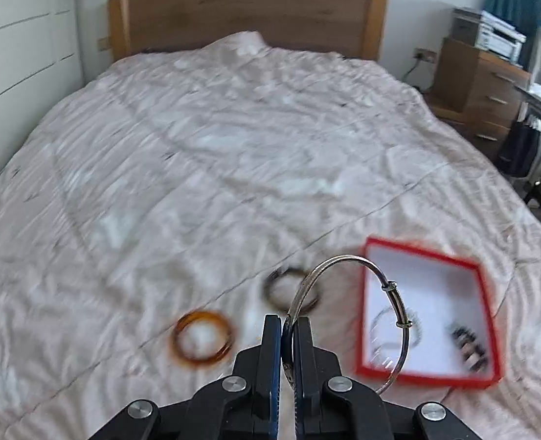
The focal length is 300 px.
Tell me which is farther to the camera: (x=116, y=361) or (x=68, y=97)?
(x=68, y=97)

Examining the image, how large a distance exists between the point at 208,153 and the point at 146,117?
334 millimetres

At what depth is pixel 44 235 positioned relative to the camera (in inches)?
18.38

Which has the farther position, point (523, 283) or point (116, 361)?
point (523, 283)

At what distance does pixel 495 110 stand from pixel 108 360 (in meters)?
2.076

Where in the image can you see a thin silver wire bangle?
[394, 296]

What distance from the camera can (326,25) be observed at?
1411 mm

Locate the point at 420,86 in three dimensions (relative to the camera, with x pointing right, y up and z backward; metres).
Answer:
(0.987, 0.918, -1.703)

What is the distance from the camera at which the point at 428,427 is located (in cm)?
5.1

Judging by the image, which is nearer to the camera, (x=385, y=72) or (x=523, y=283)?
(x=523, y=283)

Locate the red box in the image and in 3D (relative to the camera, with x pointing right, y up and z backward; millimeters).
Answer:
(483, 301), at (324, -117, -364)

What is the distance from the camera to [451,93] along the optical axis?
150.3 centimetres

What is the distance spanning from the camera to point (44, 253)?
1.410 feet

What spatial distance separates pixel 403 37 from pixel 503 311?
1761 millimetres

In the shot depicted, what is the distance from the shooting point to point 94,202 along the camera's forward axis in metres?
0.528

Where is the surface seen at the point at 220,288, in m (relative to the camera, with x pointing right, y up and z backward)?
(-0.067, -0.091, -0.394)

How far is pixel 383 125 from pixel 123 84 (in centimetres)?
100.5

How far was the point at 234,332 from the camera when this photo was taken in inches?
13.55

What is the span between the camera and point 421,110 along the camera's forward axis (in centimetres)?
101.3
